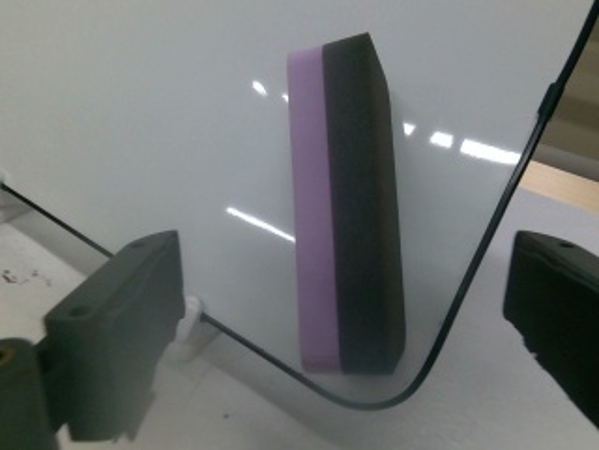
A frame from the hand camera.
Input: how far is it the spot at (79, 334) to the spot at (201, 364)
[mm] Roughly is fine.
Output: 150 mm
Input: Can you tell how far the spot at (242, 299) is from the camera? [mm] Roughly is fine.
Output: 186 mm
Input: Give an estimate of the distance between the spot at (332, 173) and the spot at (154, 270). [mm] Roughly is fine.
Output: 64 mm
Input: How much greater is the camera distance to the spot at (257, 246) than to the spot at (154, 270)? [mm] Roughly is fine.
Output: 101 mm
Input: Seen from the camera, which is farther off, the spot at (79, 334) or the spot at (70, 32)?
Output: the spot at (70, 32)
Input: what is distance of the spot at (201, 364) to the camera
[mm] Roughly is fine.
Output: 204 mm
